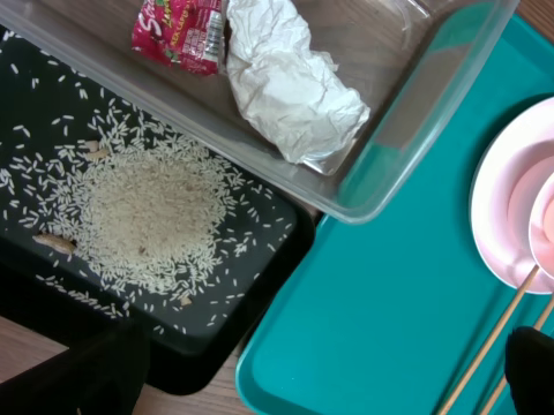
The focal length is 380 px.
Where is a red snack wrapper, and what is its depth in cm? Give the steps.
Position in the image: (178, 30)
Endpoints: (133, 37), (222, 37)
Span in the image = 222 - 133 = 89 px
True span ≈ 5.9 cm
Depth = focal length × true span / span in the image = 380 × 5.9 / 89 = 25.2 cm
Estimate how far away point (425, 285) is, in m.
0.36
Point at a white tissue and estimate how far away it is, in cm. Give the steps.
Position in the image: (308, 113)
Endpoints: (239, 108), (316, 52)
Span in the image = √((316 - 239)² + (108 - 52)²) = 95 px
True span ≈ 6.5 cm
Depth = focal length × true span / span in the image = 380 × 6.5 / 95 = 26.0 cm
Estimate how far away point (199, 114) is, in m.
0.26
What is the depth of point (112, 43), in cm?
26.7
